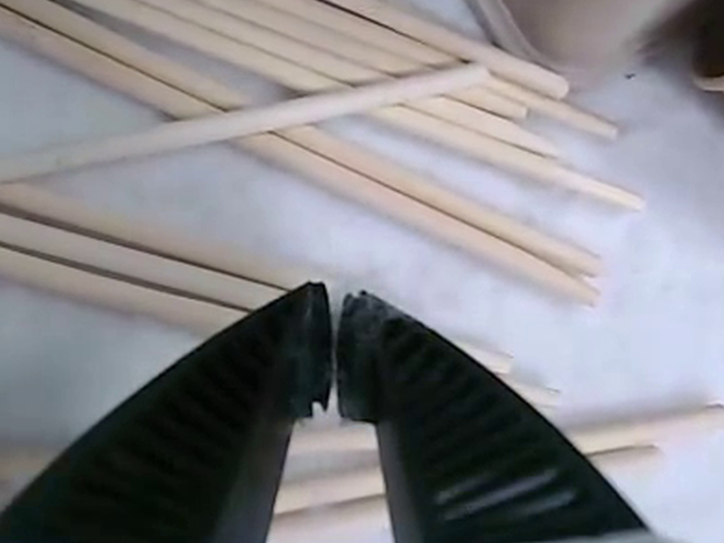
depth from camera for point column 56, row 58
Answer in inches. 6.9 inches.
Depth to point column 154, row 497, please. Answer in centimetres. 9.1 centimetres.
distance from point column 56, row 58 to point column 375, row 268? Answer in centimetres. 8.1 centimetres.
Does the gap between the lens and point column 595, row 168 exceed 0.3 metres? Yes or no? No.
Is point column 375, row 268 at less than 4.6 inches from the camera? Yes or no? No.
